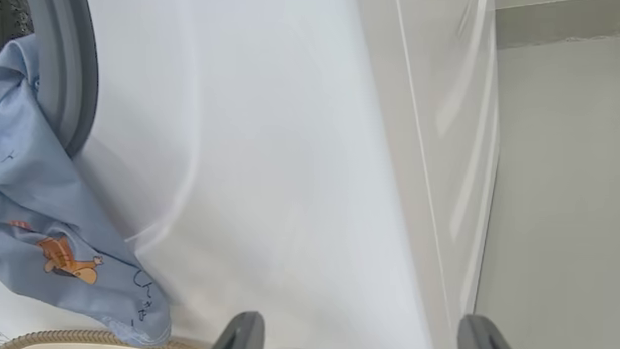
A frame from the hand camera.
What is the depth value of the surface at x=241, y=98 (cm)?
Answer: 23.1 cm
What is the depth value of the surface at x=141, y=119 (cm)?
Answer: 28.9 cm
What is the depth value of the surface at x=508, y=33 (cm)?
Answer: 85.1 cm
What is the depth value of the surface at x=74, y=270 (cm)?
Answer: 32.2 cm
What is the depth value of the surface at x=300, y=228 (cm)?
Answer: 27.8 cm
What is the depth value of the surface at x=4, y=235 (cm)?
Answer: 29.4 cm
